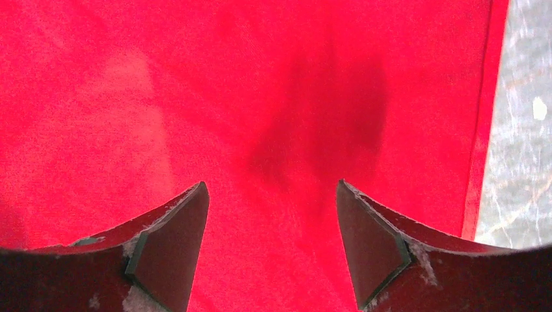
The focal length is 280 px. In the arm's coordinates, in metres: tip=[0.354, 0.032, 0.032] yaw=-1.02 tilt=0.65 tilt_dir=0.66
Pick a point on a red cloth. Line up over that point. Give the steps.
Red cloth: at (267, 97)
Going straight down, the gripper lands at: (275, 174)
Error right in the picture ≈ -0.004 m
Error up in the picture ≈ 0.046 m
Picture right, in the arm's axes = (cos(yaw), sin(yaw)) = (cos(-1.02), sin(-1.02)) = (0.523, -0.852)
Picture up, in the arm's axes = (-sin(yaw), cos(yaw)) = (0.852, 0.523)
Move = error right · picture right + error up · picture up = -0.004 · (0.523, -0.852) + 0.046 · (0.852, 0.523) = (0.037, 0.027) m
New position = tip + move = (0.354, 0.032) + (0.037, 0.027) = (0.391, 0.059) m
Distance to move = √(0.037² + 0.027²) = 0.046 m
Lined up before the move (within 0.02 m)? 0.046 ≥ 0.02, so no
